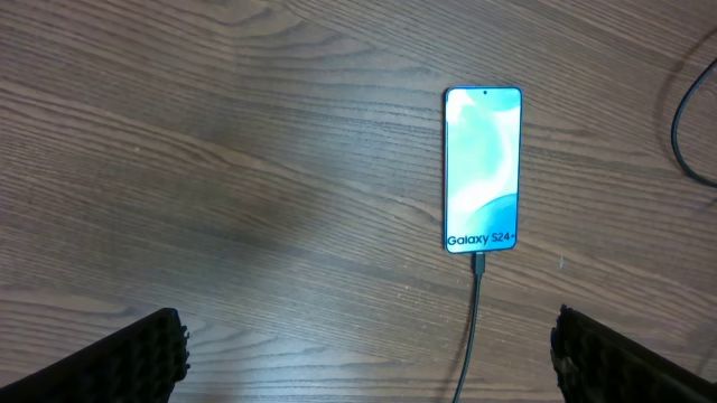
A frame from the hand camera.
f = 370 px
### What distance along the pointing axis separates the jaws from the phone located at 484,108?
1) 26.8 centimetres
2) 8.0 centimetres
3) 17.9 centimetres
4) 12.0 centimetres
1)

### Would you need to slide right to line up with the phone?
1) No
2) Yes
2)

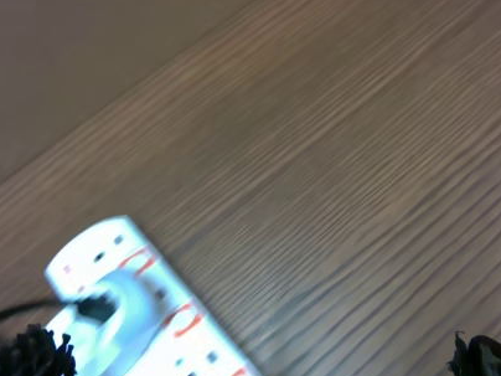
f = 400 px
### What distance along the pointing axis separates the jaws from the white plug located at 109,341?
1) 17.2 centimetres
2) 3.4 centimetres
3) 10.0 centimetres
4) 5.9 centimetres
3)

### Would you need to slide right to line up with the white plug located at 109,341?
1) No
2) Yes
1)

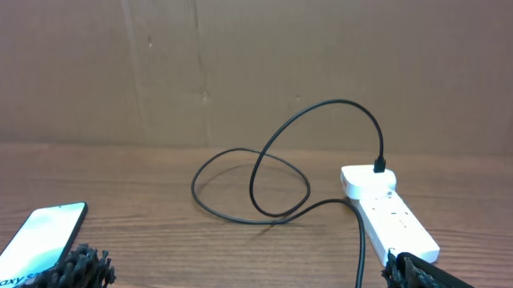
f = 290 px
### What distance along the pointing axis separates the jaws from the white plug located at 397,232?
1) 20.7 centimetres
2) 9.5 centimetres
1)

### Would you need to slide right to line up with the white plug located at 397,232?
1) No
2) Yes
2)

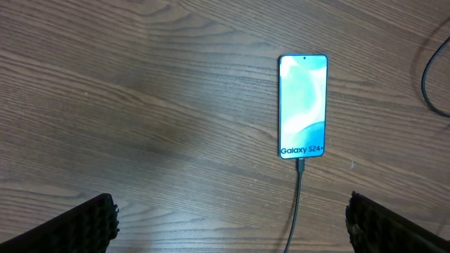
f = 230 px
### What distance along the pointing axis separates the jaws from the phone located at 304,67?
1) 12.5 centimetres
2) 26.8 centimetres
2)

### Would you need to slide right to line up with the phone?
1) Yes
2) No
1)

